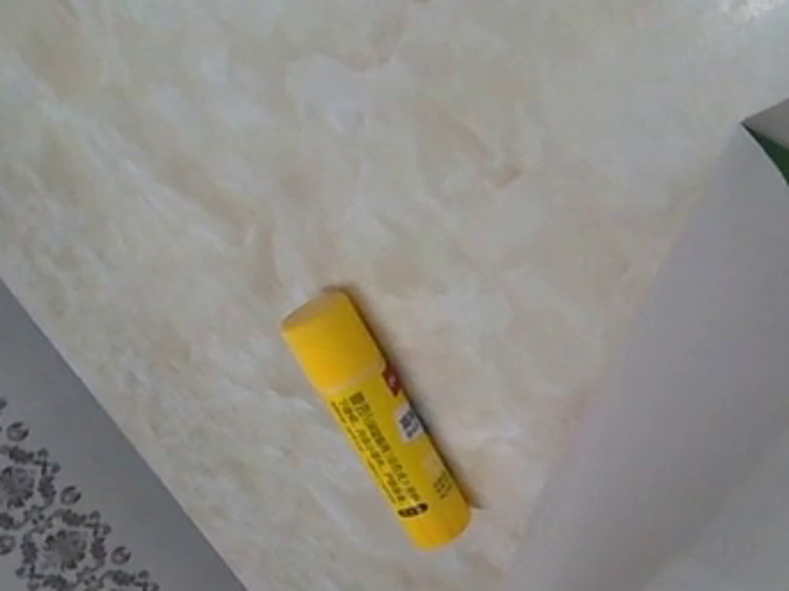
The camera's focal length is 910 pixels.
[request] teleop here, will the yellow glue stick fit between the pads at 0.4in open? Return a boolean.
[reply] False
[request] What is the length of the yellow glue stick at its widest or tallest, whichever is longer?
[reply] 4in
